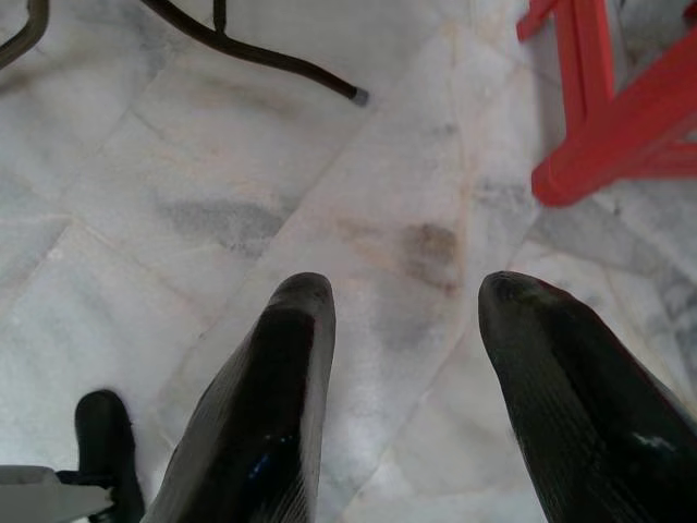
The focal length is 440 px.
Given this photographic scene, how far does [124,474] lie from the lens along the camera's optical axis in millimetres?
600

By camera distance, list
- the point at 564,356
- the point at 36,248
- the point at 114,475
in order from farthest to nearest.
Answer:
the point at 36,248 → the point at 114,475 → the point at 564,356

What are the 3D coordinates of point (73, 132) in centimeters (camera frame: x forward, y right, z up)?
(71.4, -44.8, 20.3)

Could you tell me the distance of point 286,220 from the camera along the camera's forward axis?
0.696 meters

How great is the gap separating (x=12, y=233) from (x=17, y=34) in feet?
0.941

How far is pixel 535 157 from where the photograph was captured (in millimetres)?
733

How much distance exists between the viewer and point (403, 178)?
71.7 cm

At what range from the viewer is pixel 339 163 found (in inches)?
28.19

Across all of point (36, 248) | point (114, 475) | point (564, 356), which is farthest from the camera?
point (36, 248)

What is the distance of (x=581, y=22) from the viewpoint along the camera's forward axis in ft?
2.025

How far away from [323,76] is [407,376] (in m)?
0.470

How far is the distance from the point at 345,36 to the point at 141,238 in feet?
1.563

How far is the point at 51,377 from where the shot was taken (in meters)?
0.649

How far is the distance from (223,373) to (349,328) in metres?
0.616

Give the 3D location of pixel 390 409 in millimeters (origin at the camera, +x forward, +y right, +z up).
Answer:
(660, 58, -224)

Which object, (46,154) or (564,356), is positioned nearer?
(564,356)

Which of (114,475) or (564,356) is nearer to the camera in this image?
(564,356)

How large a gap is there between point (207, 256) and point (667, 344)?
2.389 ft

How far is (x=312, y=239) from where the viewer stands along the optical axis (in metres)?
0.693

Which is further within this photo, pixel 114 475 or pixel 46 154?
pixel 46 154

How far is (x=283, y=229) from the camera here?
0.694 m

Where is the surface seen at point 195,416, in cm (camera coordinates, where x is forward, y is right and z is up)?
(6.4, -2.2, -2.3)

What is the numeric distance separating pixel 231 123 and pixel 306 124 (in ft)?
0.400
